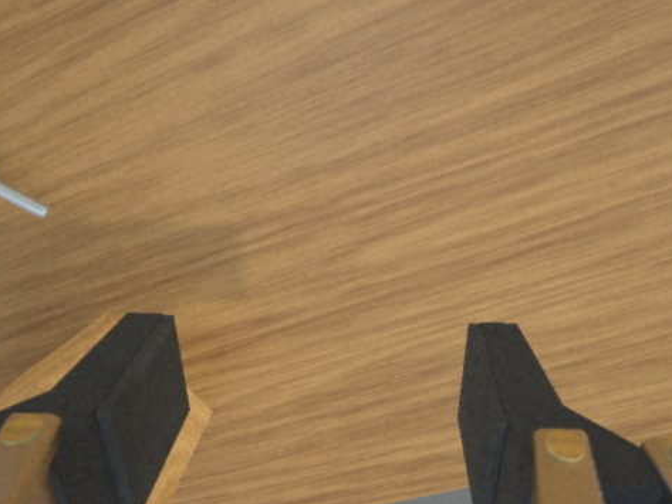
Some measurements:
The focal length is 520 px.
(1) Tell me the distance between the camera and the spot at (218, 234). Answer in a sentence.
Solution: The estimated depth of the spot at (218, 234) from the camera is 15.0 cm.
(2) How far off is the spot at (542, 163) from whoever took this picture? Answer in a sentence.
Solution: Relative to the camera, the spot at (542, 163) sits at a depth of 12.9 cm.
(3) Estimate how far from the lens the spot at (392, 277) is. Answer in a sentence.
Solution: The depth at the spot at (392, 277) is 14.8 cm.
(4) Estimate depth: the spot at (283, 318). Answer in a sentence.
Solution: The range from the camera to the spot at (283, 318) is 15.9 cm.
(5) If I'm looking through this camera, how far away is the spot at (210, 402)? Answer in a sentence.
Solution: In camera coordinates, the spot at (210, 402) has a depth of 17.7 cm.
